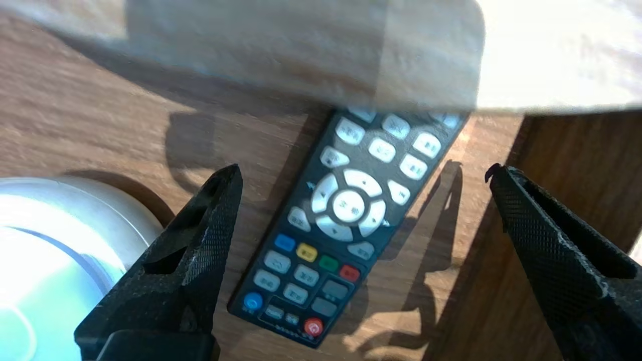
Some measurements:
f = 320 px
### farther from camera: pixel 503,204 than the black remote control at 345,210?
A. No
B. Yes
A

